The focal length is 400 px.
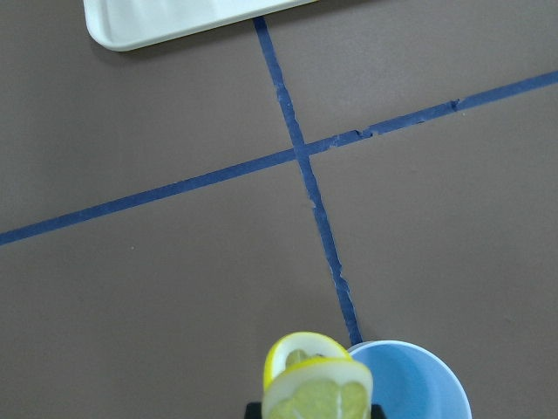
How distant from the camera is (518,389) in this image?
0.278 meters

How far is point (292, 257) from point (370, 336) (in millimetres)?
81

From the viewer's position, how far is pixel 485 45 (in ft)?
1.084

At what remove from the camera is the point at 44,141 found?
0.350 m

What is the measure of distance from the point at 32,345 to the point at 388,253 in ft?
0.936

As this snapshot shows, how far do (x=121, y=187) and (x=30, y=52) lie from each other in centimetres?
16.4

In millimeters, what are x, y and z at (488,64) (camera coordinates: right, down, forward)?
(169, -117, 327)

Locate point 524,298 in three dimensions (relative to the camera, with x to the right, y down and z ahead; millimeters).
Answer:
(176, 65, 289)

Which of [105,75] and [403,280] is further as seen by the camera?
[105,75]

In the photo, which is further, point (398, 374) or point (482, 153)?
point (482, 153)

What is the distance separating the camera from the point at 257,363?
0.296 meters

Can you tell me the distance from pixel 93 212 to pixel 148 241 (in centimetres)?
5.4

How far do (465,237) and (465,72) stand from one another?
13.5cm

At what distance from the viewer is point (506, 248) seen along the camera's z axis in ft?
0.975

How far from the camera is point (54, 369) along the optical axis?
30.9cm

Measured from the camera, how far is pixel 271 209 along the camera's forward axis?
319 mm

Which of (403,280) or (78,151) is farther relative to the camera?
(78,151)

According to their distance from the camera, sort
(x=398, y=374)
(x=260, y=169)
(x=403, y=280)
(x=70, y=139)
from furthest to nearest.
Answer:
1. (x=70, y=139)
2. (x=260, y=169)
3. (x=403, y=280)
4. (x=398, y=374)

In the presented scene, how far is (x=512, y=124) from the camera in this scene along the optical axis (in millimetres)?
315

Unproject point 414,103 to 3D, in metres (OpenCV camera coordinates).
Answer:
(0.109, -0.085, 0.326)

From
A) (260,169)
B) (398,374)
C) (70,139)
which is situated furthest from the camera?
(70,139)

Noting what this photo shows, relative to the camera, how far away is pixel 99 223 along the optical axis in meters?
0.330

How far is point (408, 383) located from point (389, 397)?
0.018 metres
